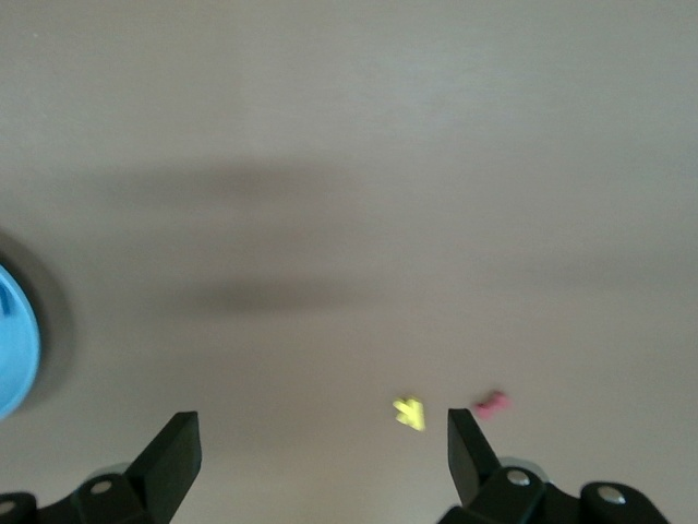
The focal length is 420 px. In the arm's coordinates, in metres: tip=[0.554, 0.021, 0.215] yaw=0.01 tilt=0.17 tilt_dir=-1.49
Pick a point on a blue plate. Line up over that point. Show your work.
Blue plate: at (20, 343)
Spot straight below the gripper: (333, 262)
Error right in the picture ≈ -0.281 m
Error up in the picture ≈ -0.065 m
Picture right, in the arm's axes = (cos(yaw), sin(yaw)) = (cos(0.01), sin(0.01)) = (1.000, 0.010)
Picture up, in the arm's axes = (-sin(yaw), cos(yaw)) = (-0.010, 1.000)
Move = error right * picture right + error up * picture up = -0.281 * (1.000, 0.010) + (-0.065) * (-0.010, 1.000) = (-0.280, -0.068) m
New position = tip + move = (0.554, 0.021) + (-0.280, -0.068) = (0.274, -0.047) m
Distance to move = sqrt((-0.280)^2 + (-0.068)^2) = 0.288 m
Lined up before the move (within 0.02 m)? 0.288 >= 0.02, so no
